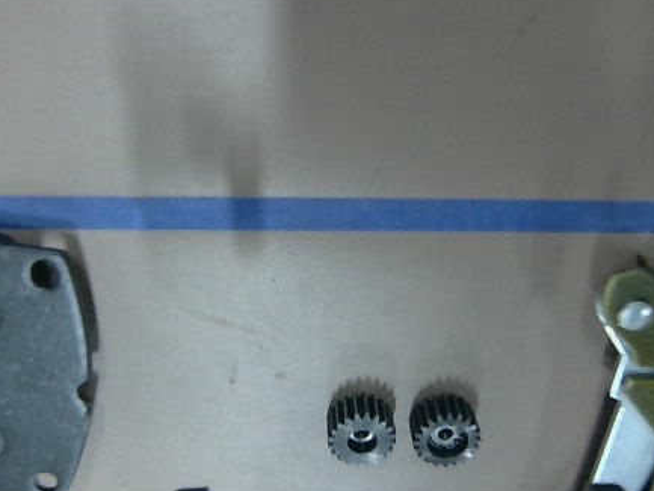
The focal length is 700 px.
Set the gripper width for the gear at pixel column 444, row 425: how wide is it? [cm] about 2.1 centimeters
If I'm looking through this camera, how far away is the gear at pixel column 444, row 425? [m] about 0.218 meters
